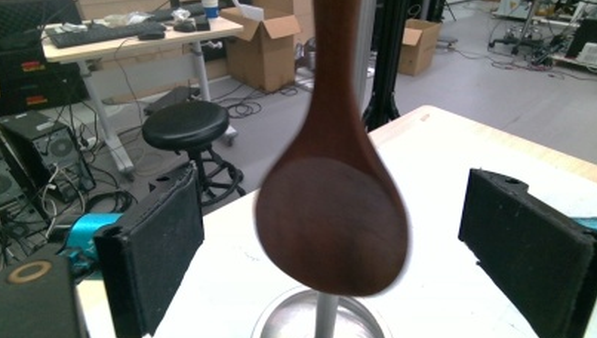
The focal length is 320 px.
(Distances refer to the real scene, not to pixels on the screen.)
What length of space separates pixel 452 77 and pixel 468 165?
2.592 m

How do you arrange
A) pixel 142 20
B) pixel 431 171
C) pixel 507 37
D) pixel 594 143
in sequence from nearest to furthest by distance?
1. pixel 431 171
2. pixel 142 20
3. pixel 594 143
4. pixel 507 37

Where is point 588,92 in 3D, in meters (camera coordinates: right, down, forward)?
(2.341, -0.616, 2.569)

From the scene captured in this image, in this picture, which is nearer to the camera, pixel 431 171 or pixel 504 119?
pixel 431 171

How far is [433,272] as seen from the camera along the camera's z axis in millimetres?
407

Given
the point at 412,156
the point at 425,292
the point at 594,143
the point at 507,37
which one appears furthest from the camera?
the point at 507,37

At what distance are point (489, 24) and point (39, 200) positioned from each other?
17.648 ft

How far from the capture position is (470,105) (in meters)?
2.371

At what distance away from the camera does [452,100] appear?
245.2cm

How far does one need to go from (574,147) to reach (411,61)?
4.475ft

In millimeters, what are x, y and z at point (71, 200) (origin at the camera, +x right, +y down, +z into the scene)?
(-1027, 144, 1448)

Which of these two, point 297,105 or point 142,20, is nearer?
point 142,20

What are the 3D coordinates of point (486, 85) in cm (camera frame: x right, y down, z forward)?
(158.3, -70.5, 268.6)

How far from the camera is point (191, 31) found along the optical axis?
57.03 inches

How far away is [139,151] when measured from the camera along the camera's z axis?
1832mm

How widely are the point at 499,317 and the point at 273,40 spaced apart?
2.287 m

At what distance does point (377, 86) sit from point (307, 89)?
105.5 centimetres

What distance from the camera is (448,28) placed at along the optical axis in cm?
432.1

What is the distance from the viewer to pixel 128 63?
1.716 metres

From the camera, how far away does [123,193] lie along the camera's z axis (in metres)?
1.500

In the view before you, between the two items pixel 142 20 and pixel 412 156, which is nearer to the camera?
pixel 412 156

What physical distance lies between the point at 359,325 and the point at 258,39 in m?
2.256

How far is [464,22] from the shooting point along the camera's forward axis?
4562mm
